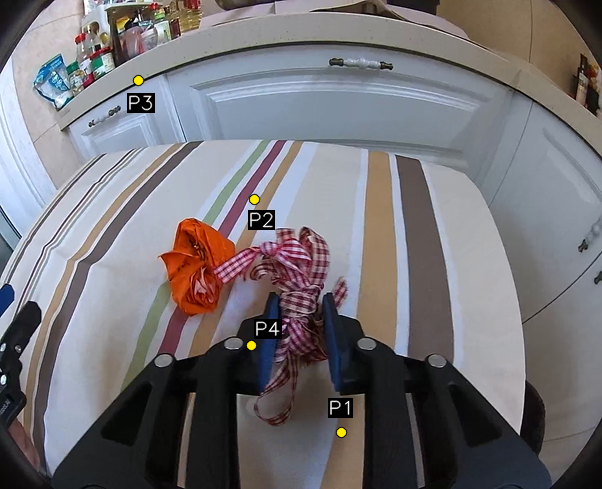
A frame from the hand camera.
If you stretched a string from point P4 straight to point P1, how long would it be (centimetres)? 6.6 centimeters.
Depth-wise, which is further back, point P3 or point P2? Point P3.
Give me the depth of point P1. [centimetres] 8.4 centimeters.
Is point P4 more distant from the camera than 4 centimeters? Yes.
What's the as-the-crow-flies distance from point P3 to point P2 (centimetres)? 44.5 centimeters.
